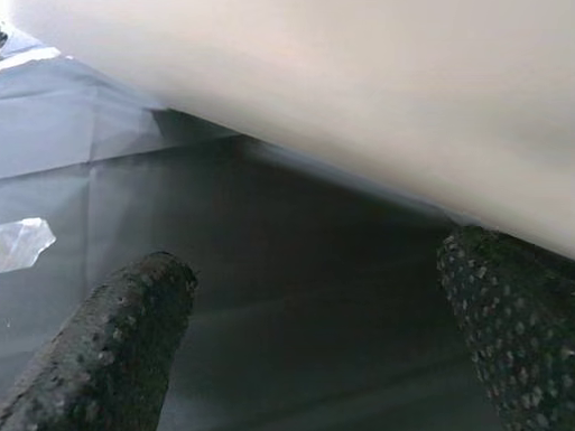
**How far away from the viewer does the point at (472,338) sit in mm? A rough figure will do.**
84

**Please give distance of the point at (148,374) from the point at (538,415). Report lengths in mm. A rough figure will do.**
59

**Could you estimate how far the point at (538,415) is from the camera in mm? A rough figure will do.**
66

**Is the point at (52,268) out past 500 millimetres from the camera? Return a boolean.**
false

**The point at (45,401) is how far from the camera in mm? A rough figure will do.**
55

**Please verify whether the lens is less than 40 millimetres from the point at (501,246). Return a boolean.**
false

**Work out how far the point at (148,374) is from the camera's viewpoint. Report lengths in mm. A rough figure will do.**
71

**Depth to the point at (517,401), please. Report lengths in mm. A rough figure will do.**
70

